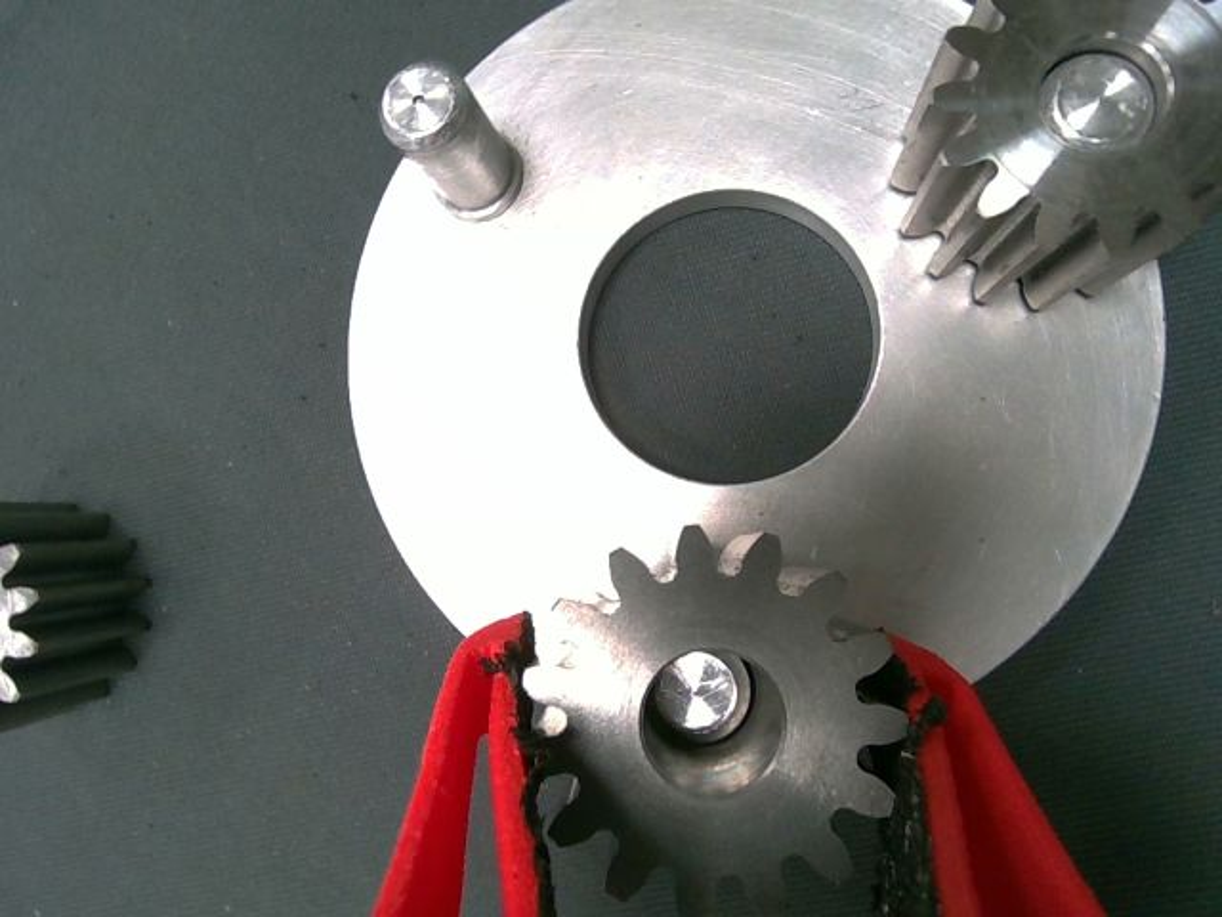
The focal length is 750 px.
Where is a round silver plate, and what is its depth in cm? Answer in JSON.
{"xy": [978, 482], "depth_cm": 11.4}
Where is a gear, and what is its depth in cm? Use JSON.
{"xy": [718, 784], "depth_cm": 7.6}
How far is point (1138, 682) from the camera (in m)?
0.12
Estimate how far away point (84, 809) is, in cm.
13.8
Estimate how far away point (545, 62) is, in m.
0.12
